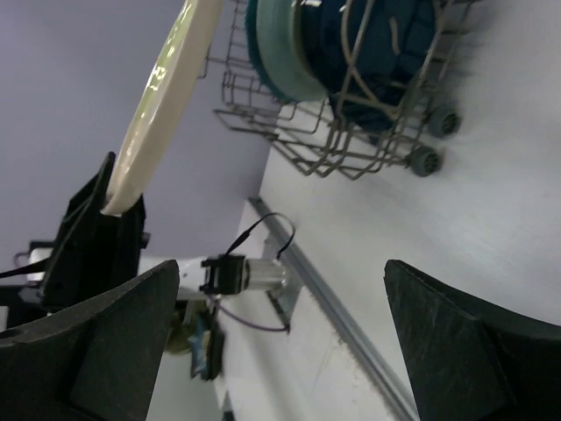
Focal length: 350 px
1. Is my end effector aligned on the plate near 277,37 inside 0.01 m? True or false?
false
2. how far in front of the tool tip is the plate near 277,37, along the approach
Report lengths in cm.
31.3 cm
